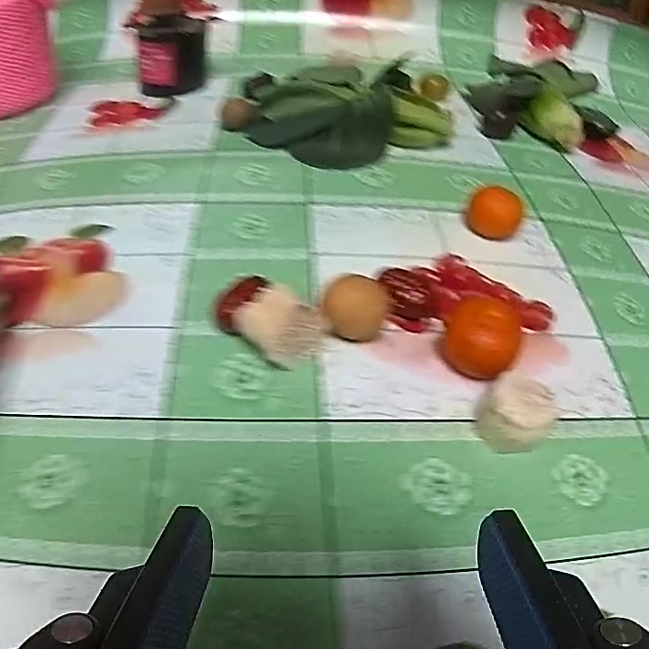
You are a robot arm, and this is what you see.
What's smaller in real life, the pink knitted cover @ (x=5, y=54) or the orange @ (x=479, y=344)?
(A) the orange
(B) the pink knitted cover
A
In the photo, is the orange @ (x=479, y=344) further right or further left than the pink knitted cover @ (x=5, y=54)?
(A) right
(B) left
A
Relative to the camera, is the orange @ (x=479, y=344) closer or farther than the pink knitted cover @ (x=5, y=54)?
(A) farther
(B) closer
B
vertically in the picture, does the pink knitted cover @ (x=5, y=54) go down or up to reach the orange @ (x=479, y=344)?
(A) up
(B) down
B
